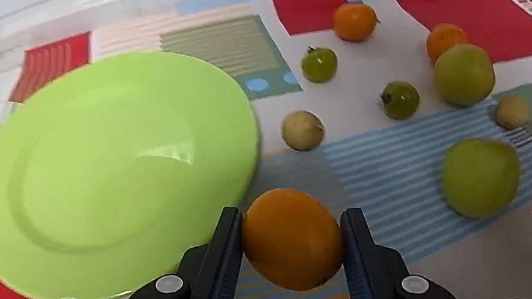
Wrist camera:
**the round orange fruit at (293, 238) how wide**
Roughly 3.5 cm.

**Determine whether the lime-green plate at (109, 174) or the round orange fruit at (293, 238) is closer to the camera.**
The round orange fruit.

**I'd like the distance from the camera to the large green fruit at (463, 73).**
The camera is 24.8 cm from the large green fruit at (463, 73).

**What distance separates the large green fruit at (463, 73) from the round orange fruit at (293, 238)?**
They're about 20.8 cm apart.

